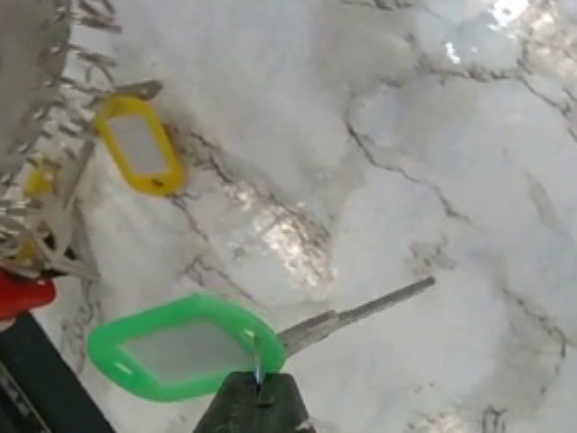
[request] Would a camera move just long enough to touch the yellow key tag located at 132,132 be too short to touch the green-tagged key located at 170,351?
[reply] no
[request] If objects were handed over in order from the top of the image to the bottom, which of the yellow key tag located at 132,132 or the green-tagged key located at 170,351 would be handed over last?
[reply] the green-tagged key
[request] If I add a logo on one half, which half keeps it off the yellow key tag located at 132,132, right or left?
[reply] right
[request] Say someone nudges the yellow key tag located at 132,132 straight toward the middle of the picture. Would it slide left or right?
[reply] right
